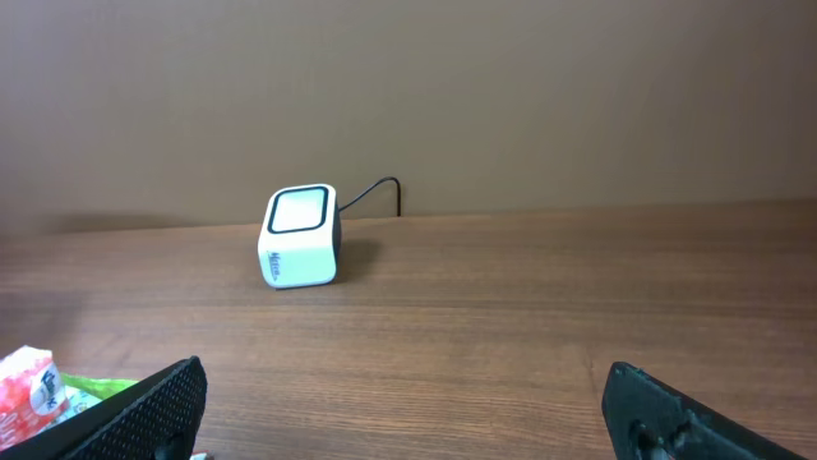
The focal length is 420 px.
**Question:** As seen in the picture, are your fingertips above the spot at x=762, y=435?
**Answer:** Yes.

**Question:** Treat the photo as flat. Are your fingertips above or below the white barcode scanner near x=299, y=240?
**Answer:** The fingertips appear below the white barcode scanner near x=299, y=240 in the photo.

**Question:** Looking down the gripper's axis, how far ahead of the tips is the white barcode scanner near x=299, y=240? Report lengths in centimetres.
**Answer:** About 36 cm along the axis.

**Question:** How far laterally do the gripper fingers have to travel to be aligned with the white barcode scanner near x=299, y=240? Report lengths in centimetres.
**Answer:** It's 12 cm to the left.

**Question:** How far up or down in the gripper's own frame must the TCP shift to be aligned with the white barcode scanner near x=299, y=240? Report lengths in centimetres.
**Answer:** The up/down move of the end effector in its own frame that lines it up with the white barcode scanner near x=299, y=240 is 14 cm down.

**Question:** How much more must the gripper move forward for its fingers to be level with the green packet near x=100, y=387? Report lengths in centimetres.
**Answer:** Roughly 18 cm.

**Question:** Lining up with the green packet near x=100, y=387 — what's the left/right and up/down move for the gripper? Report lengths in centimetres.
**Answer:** Go 25 cm to the left and 19 cm down.

